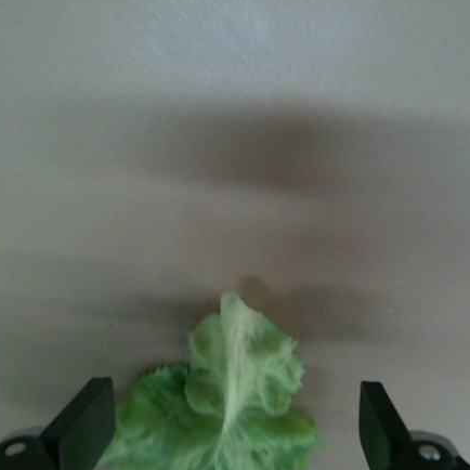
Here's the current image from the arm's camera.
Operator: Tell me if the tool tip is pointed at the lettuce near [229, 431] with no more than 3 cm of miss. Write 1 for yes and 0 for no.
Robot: 0
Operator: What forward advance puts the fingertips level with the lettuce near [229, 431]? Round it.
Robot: 5 cm.
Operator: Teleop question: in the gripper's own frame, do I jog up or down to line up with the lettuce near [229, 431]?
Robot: Down.
